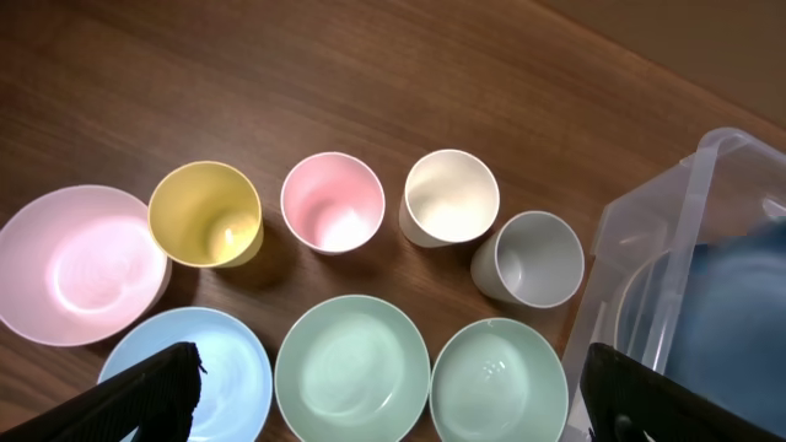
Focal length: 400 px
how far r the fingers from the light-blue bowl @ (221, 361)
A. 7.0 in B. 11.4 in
B
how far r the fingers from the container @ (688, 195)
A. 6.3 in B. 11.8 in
B
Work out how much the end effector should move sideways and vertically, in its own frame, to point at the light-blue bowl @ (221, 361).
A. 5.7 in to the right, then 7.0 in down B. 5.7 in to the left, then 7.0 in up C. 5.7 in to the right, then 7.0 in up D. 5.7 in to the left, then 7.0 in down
D
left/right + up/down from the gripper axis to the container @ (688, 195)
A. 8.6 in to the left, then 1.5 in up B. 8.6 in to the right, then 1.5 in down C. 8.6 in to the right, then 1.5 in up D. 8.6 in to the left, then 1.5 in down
B
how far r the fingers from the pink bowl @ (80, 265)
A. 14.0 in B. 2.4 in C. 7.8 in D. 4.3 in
A
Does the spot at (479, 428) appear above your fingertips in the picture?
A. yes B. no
B
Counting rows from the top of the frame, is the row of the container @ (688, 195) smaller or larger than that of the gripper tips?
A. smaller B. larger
A
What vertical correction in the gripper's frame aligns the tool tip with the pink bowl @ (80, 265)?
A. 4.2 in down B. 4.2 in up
A
